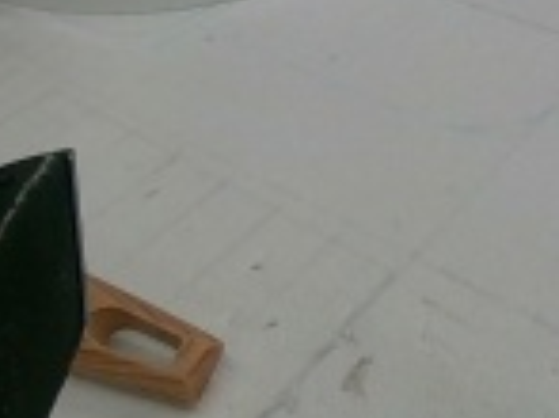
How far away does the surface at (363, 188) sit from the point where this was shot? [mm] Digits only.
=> 234
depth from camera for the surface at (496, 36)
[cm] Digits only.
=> 29.2
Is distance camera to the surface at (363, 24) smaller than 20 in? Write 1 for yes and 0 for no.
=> 1
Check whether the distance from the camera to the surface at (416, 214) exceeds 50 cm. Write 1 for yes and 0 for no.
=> 0
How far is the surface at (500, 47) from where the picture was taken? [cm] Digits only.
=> 28.6
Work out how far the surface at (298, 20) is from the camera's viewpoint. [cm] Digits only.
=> 30.5
